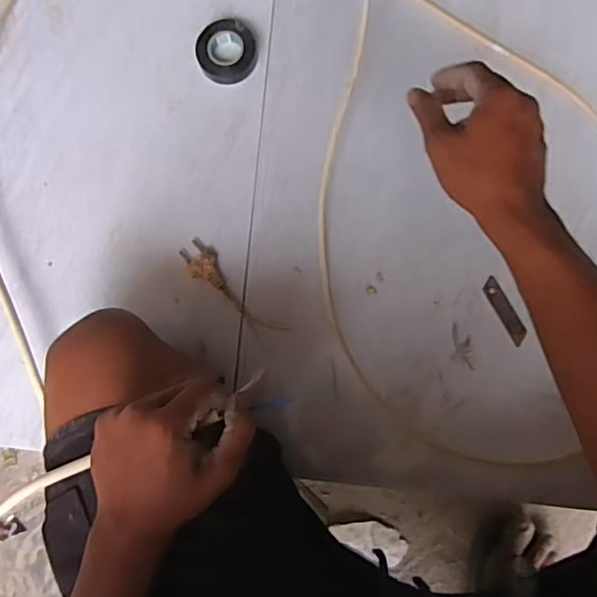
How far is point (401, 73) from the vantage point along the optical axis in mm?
628

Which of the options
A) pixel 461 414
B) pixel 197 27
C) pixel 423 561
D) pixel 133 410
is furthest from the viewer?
pixel 423 561

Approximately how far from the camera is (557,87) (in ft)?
2.03

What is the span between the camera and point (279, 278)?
2.021 feet

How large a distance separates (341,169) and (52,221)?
1.051 feet

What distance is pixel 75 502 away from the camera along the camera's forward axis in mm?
445

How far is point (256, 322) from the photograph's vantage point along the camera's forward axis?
2.010 ft

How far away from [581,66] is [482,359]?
0.33 meters

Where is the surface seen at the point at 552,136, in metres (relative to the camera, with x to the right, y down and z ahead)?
(0.269, -0.171, 0.620)

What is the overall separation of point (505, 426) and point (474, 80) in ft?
1.07

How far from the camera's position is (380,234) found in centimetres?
61.9

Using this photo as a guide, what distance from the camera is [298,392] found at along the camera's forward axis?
1.973 ft

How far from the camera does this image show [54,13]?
666 mm

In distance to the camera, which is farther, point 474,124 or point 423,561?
point 423,561

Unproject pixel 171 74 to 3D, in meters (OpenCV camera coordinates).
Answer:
(-0.142, -0.249, 0.647)

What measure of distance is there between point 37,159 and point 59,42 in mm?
138

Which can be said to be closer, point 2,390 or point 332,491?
point 2,390

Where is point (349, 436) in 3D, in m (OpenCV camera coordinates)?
(0.052, 0.141, 0.591)

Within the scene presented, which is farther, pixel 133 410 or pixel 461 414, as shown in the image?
pixel 461 414

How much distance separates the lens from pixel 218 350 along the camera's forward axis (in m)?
0.61

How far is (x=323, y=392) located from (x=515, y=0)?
18.60 inches

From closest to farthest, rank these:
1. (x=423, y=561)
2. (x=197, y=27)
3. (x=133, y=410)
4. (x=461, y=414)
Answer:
(x=133, y=410) → (x=461, y=414) → (x=197, y=27) → (x=423, y=561)

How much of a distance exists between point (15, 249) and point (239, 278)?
0.25 m
